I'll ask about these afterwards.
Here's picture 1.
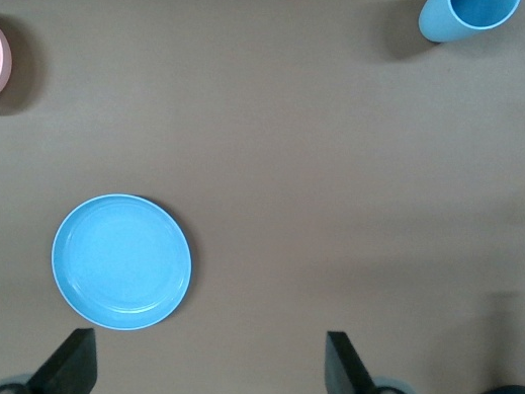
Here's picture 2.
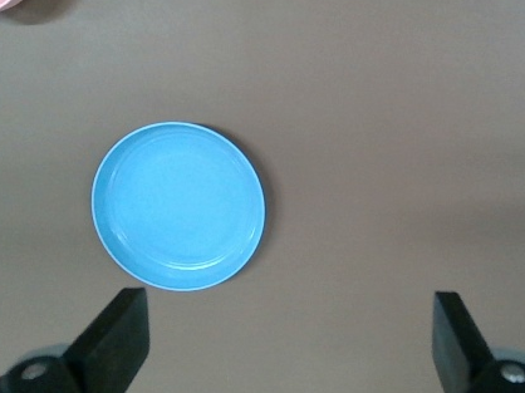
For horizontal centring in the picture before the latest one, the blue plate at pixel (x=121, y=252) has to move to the right.
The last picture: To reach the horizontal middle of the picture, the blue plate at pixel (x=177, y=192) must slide right.
